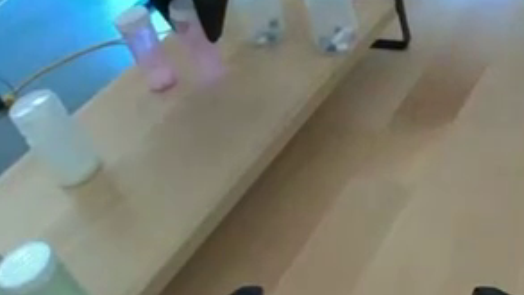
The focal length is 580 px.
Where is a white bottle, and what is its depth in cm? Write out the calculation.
Location: (58, 136)
Edges: (22, 96), (89, 178)
Span in pixels = √((89 − 22)² + (178 − 96)²) = 106 px
Physical span ≈ 6.7 cm
Distance = focal length × physical span / span in pixels = 580 × 6.7 / 106 = 36.7 cm
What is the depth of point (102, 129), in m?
0.45
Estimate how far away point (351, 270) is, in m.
0.35
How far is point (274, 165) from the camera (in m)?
0.44
